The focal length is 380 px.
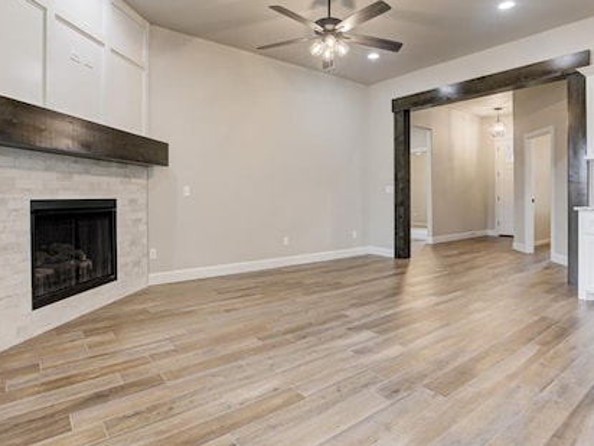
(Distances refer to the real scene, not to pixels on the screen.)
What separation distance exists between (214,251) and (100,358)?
243cm

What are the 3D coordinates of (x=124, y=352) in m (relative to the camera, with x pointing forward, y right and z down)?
(2.64, -1.13, 0.84)

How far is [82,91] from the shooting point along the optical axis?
3.28 meters

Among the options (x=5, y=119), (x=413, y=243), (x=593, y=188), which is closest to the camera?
(x=5, y=119)

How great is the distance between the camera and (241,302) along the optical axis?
12.4ft

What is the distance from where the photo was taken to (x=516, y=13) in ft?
12.4

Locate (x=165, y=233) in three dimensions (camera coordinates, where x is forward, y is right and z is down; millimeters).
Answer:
(4530, -1526, 95)

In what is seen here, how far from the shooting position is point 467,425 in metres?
1.79

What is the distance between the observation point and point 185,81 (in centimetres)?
453

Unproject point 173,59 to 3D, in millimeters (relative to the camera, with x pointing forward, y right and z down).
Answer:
(4405, -1448, -1938)

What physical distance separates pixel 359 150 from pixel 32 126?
491 centimetres

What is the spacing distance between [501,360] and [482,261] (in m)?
3.70

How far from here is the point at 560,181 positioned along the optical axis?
588cm

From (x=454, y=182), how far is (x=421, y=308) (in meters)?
5.90

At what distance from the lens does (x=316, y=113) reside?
5.84m

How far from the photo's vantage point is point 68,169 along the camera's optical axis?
3217mm

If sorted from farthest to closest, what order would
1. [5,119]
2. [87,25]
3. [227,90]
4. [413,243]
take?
[413,243]
[227,90]
[87,25]
[5,119]

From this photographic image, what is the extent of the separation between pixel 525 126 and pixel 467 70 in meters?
2.36

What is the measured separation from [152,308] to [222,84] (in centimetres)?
285

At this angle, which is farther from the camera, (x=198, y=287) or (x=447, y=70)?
(x=447, y=70)

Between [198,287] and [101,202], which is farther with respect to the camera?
[198,287]

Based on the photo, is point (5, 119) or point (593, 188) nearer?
point (5, 119)

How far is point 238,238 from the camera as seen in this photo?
16.9ft
